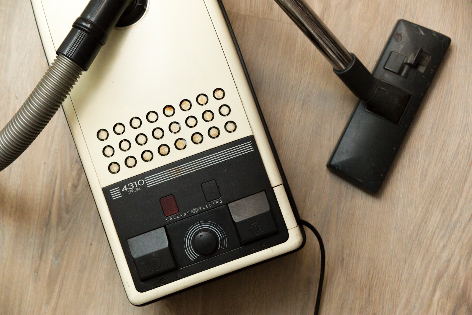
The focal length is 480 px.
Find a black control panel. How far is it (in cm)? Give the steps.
Location: (196, 214)
Edge pixels: (120, 241), (271, 187)
Apparent size = √((271 - 120)² + (241 - 187)²) = 160 px
Real size ≈ 22.5 cm
Depth = focal length · real size / apparent size = 480 · 22.5 / 160 = 67.5 cm
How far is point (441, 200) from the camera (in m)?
0.796
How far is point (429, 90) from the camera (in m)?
0.800
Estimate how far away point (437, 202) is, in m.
0.796
